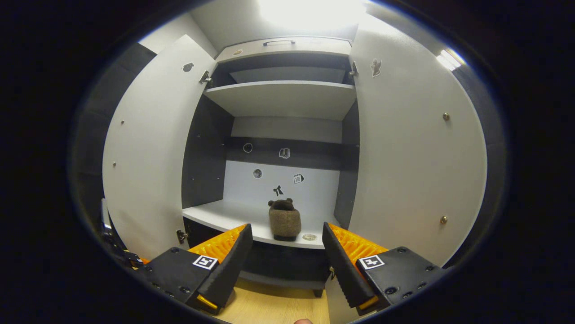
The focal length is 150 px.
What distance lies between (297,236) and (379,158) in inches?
11.37

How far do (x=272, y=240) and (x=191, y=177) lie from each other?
35.4 centimetres

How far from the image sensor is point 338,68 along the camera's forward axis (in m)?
0.407

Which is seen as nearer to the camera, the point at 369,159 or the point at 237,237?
the point at 237,237

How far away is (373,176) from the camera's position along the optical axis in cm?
23.7

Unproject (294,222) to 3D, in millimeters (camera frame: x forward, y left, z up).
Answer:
(304, -17, -148)

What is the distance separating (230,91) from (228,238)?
1.614ft

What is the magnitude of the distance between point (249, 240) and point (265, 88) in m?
0.461

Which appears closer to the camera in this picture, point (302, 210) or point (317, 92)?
point (317, 92)

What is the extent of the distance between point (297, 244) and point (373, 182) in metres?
0.230

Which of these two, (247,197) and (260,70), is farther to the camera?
(247,197)

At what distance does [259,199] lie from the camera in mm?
620

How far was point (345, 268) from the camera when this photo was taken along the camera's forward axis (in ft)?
0.218

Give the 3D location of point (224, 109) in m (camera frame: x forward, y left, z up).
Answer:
(0.562, 0.285, 0.286)

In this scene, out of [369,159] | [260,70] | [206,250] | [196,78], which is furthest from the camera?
[260,70]

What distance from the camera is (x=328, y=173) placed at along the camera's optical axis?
0.595 meters

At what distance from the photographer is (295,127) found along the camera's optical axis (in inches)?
24.81

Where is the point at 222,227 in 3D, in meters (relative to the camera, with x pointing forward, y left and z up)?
(0.318, 0.172, -0.186)

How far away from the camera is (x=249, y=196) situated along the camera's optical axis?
2.054ft

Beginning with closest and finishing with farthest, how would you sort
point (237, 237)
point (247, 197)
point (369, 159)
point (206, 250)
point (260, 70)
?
point (206, 250)
point (237, 237)
point (369, 159)
point (260, 70)
point (247, 197)

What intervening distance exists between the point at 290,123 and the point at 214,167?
1.339 ft

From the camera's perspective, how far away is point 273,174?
623mm

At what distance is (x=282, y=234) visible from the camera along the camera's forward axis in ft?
0.989
